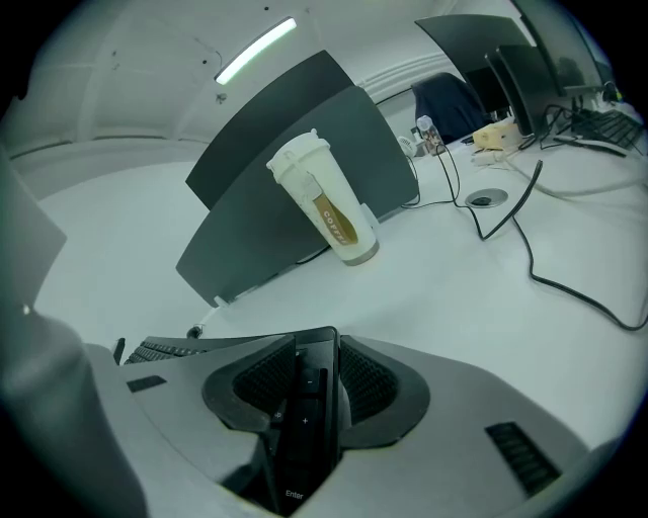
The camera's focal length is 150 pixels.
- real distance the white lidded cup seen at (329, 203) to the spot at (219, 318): 0.552 meters
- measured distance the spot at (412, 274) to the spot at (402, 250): 0.054 meters
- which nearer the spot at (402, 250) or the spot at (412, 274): The spot at (412, 274)
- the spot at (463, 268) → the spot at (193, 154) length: 3.492 meters
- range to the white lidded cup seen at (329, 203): 0.165 meters
